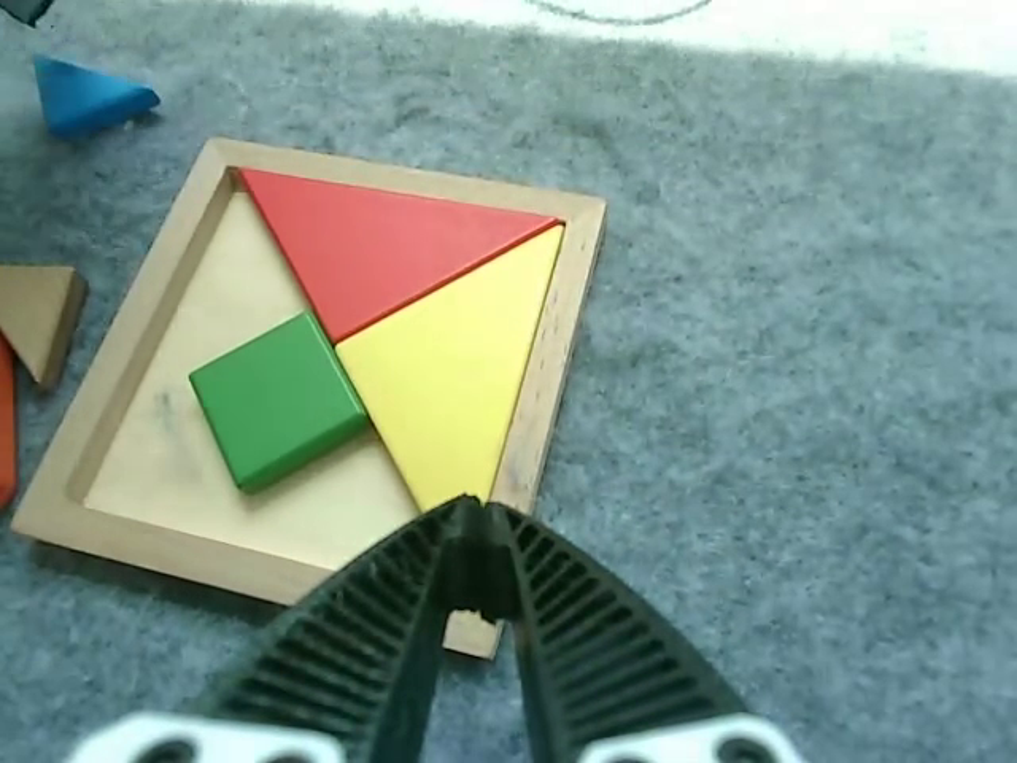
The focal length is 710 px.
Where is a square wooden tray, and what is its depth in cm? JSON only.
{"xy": [579, 286], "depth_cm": 18.3}
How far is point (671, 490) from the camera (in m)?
0.17
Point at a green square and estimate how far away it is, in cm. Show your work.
Pixel: (277, 399)
Edges: (215, 436), (341, 368)
Size in the image = √((341 − 215)² + (436 − 368)²) = 143 px
True size ≈ 3.4 cm
Distance from the camera = focal length × true size / size in the image = 710 × 3.4 / 143 = 16.9 cm
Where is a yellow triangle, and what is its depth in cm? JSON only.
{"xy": [453, 390], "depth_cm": 17.4}
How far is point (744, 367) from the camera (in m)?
0.18
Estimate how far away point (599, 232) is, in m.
0.19
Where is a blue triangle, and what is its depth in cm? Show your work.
Pixel: (88, 97)
Edges: (81, 137), (99, 71)
Size in the image = √((99 − 81)² + (137 − 71)²) = 68 px
True size ≈ 2.1 cm
Distance from the camera = focal length × true size / size in the image = 710 × 2.1 / 68 = 21.9 cm
